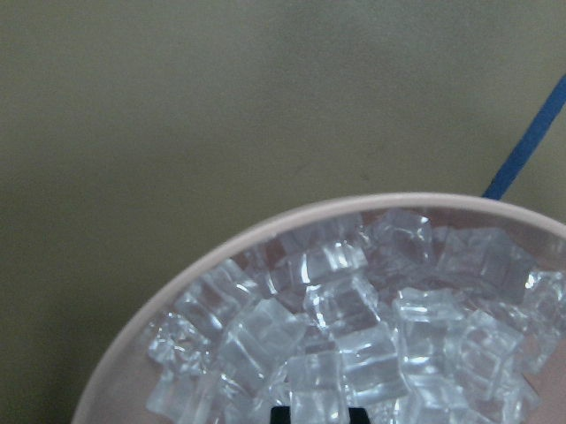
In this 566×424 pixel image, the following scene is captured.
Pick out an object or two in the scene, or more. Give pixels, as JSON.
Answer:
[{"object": "ice", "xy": [354, 309]}]

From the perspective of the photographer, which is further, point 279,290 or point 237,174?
point 237,174

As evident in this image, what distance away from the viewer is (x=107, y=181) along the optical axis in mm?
196

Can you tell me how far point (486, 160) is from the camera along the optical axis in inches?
8.18

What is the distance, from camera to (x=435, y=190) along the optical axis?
0.21 metres

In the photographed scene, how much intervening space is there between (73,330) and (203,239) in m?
0.08

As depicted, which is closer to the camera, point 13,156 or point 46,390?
point 13,156

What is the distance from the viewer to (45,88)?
0.606 feet

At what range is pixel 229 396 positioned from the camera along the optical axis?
0.17 m

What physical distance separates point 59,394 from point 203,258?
11.1 centimetres

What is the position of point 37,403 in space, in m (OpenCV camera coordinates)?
(-0.133, 0.104, 0.219)

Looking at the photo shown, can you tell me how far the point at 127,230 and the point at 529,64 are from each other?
0.21m

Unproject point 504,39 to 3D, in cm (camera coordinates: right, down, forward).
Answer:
(10.6, -8.2, 19.5)

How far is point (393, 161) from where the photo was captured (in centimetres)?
20.4

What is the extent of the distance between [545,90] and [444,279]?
0.366ft

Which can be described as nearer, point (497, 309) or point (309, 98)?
point (497, 309)

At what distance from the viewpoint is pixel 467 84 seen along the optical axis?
199mm

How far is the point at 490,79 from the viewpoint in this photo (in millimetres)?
199
